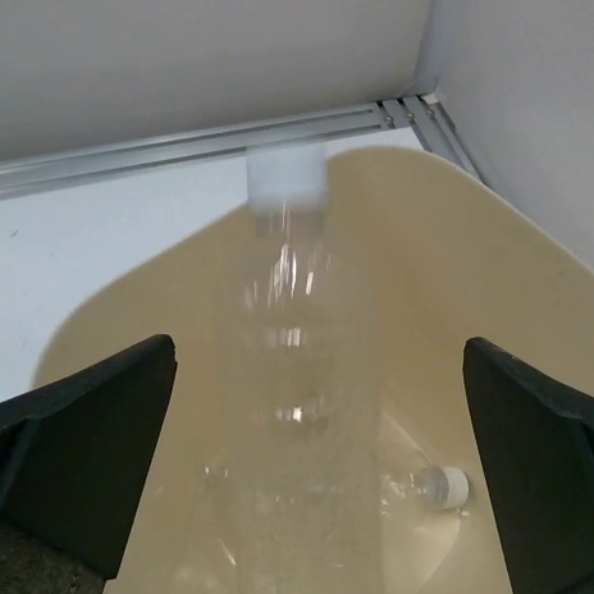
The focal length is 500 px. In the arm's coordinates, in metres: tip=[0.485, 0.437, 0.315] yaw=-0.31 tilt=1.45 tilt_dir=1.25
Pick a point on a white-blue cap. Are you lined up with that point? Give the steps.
White-blue cap: at (304, 178)
Where the gripper would land if it went straight down: (291, 499)
Gap right in the picture: about -0.006 m, ignoring height (the point only appears right of the landing spot because of the viewpoint)
Gap up in the picture: about 0.101 m
Picture right, in the arm's axes = (cos(yaw), sin(yaw)) = (cos(-0.31), sin(-0.31)) = (0.952, -0.305)
Picture up, in the arm's axes = (-sin(yaw), cos(yaw)) = (0.305, 0.952)
Move = gap right * picture right + gap up * picture up = -0.006 * (0.952, -0.305) + 0.101 * (0.305, 0.952) = (0.025, 0.098) m
Target = tip + move = (0.485, 0.437) + (0.025, 0.098) = (0.510, 0.535) m
Length of the move = sqrt(0.025^2 + 0.098^2) = 0.101 m
Lined up (within 0.02 m)? 0.101 >= 0.02, so no
